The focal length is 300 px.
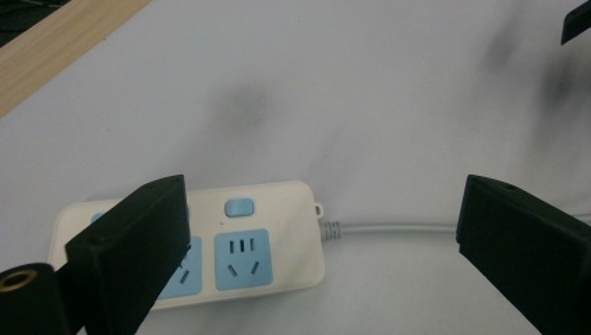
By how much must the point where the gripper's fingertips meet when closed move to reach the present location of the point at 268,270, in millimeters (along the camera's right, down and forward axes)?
(-26, 56, 73)

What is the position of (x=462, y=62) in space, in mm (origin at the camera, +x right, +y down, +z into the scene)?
(169, -107, 305)

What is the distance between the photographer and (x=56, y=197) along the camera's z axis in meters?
0.227

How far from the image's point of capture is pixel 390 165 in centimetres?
25.3

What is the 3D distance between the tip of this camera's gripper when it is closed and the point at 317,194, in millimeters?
127

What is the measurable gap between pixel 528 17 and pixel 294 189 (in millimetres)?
345

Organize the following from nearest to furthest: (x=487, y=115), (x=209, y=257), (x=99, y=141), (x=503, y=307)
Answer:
(x=209, y=257) < (x=503, y=307) < (x=99, y=141) < (x=487, y=115)

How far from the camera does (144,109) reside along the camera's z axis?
10.35 inches

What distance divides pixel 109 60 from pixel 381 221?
0.930 feet

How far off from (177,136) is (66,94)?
110 millimetres

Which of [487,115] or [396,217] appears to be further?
[487,115]

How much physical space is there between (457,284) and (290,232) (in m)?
0.129

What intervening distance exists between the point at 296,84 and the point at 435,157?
0.140 meters

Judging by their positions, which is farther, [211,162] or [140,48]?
[140,48]

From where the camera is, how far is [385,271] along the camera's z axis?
0.218 meters

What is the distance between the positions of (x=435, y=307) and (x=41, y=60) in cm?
39.3

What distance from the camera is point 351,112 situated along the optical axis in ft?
0.895

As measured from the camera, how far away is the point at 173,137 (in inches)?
9.97

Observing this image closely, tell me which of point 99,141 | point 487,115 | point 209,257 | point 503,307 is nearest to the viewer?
point 209,257

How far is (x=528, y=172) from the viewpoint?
25.7 centimetres

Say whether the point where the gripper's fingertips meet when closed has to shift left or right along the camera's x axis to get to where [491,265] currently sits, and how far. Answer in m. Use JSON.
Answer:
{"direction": "right", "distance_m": 0.044}

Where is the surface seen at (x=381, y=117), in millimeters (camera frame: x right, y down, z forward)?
(77, -45, 272)

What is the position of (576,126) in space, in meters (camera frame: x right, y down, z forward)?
(0.262, -0.039, 0.280)

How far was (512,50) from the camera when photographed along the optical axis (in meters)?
0.315

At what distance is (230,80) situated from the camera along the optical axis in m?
0.280

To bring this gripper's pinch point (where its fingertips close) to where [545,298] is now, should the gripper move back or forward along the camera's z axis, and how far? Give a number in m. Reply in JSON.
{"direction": "back", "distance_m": 0.047}
